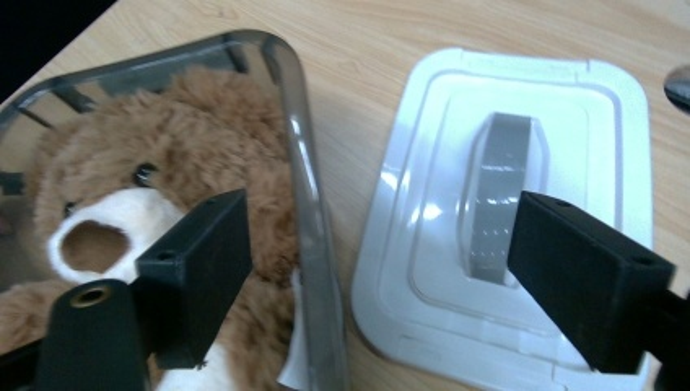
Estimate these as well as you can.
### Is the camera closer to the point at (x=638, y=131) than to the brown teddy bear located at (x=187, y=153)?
nope

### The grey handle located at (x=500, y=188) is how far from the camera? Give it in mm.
about 205 mm

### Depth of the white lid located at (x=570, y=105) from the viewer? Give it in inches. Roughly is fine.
about 10 in

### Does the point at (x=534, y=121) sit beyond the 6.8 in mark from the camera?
yep

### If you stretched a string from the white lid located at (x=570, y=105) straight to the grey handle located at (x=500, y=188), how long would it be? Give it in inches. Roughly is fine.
about 5 in

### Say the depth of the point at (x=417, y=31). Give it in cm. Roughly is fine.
about 32 cm

